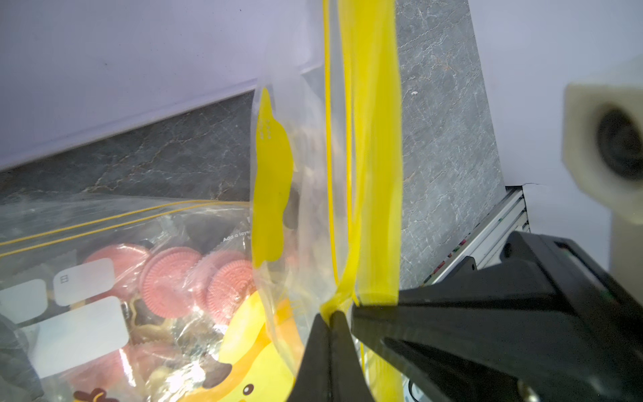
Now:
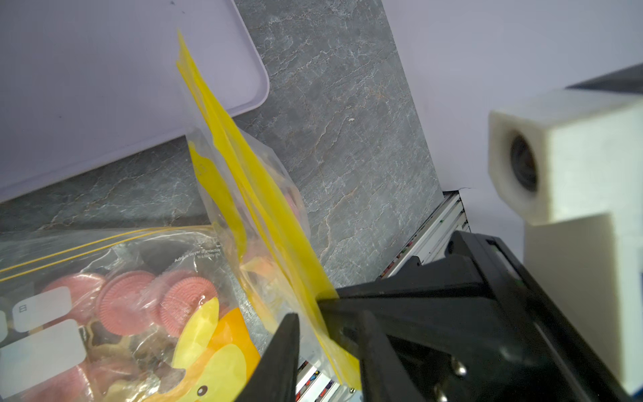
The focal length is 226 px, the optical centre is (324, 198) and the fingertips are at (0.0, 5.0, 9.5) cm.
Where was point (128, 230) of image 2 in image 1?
[173, 201]
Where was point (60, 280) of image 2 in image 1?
[103, 250]
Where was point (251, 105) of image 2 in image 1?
[309, 64]
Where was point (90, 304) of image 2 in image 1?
[134, 280]
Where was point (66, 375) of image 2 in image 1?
[108, 358]
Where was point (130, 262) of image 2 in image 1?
[175, 237]
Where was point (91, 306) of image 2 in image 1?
[135, 282]
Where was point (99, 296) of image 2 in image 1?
[143, 272]
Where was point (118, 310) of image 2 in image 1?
[162, 289]
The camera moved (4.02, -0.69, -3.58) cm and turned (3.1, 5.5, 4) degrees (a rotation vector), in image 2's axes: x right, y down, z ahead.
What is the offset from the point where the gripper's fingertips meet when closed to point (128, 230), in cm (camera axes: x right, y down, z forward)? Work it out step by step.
Same point in image 1: (173, 201)
Lens distortion: small
Without the rotation = (173, 201) rotated by (-3.1, -5.5, -4) degrees = (140, 226)
Disparity in x = 140 − 128 = 12 px
Pixels from centre = 140 − 324 = -184 px
Depth = (focal length × move right − pixels from centre × move ahead) ÷ disparity = (226 × 4.02 − (-184) × (-3.58)) ÷ 12 = (908.52 − 658.72) ÷ 12 = 249.8 ÷ 12 = 20.8 cm
Right of the camera ≈ -18.1 cm
Down from the camera ≈ 2.8 cm
Offset = (right, down, depth) − fingertips = (-18.1, 2.8, 20.8) − (0.0, 5.0, 9.5) = (-18.1, -2.2, 11.3) cm
Would the fingertips close on that exact spot? no
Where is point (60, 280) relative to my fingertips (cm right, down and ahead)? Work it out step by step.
Same point in image 1: (103, 250)
Lens distortion: small
Without the rotation = (103, 250) rotated by (-3.1, -5.5, -4) degrees = (57, 288)
Disparity in y = 288 − 280 = 8 px, too small to triangulate
Estimated depth ≈ 16.6 cm
Right of the camera ≈ -19.4 cm
Down from the camera ≈ 5.7 cm
Offset = (right, down, depth) − fingertips = (-19.4, 5.7, 16.6) − (0.0, 5.0, 9.5) = (-19.4, 0.7, 7.1) cm
Would the fingertips close on that exact spot? no
